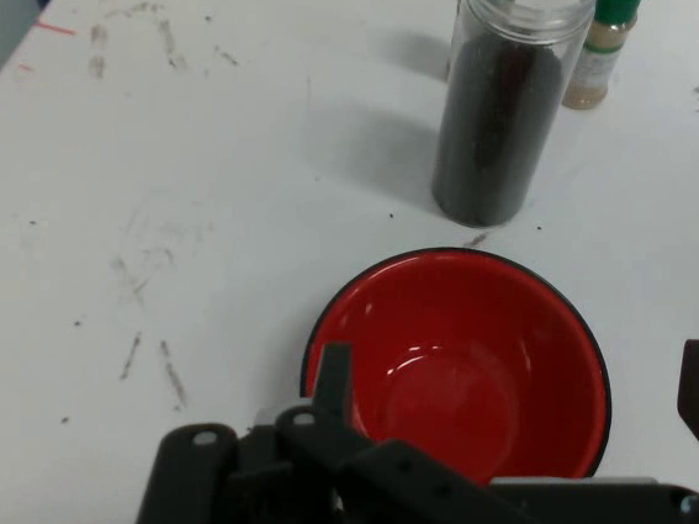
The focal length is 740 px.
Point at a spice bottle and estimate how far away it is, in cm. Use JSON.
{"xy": [600, 48], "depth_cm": 49.3}
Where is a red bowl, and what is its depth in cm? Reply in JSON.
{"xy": [457, 360], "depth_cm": 43.3}
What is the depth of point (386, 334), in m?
0.420
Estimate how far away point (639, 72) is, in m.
0.562
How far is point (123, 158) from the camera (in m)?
0.504
